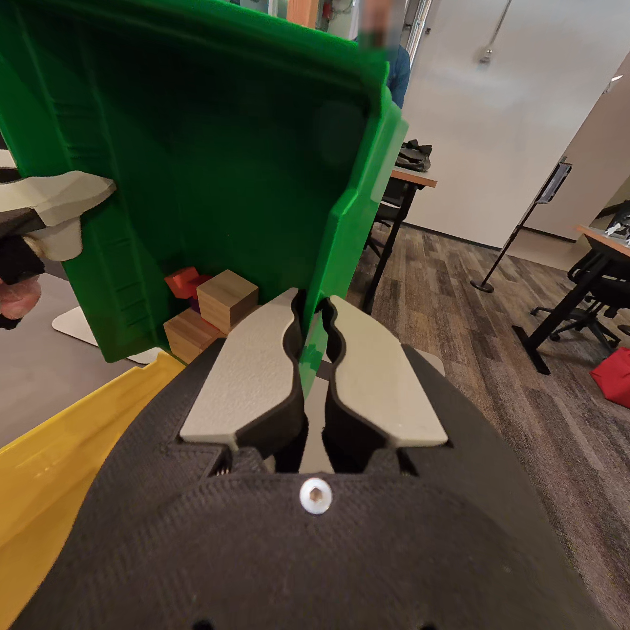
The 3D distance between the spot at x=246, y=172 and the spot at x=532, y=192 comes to 192.2 inches.
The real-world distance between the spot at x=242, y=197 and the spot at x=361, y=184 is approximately 5.2 inches.
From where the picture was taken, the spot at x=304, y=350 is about 5.3 inches away.
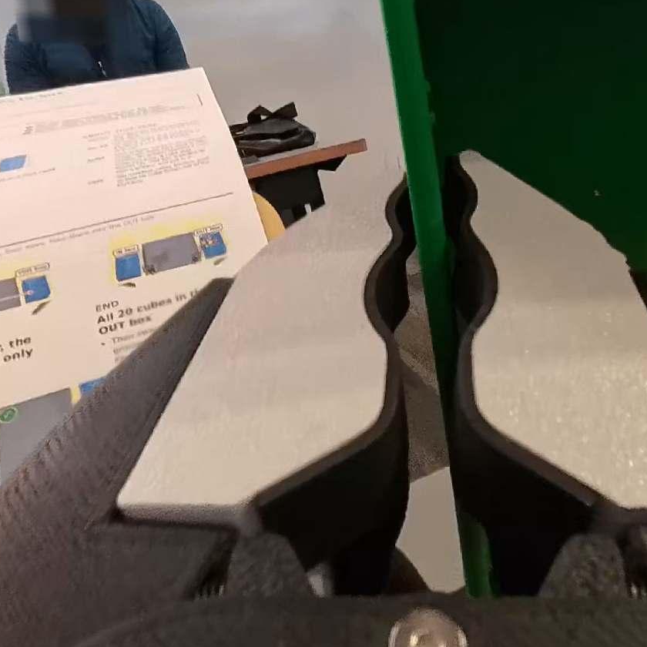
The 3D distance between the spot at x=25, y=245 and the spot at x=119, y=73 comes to 76.9 inches.
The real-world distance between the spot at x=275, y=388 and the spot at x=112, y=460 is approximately 0.7 inches.
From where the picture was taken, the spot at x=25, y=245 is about 14.7 inches away.
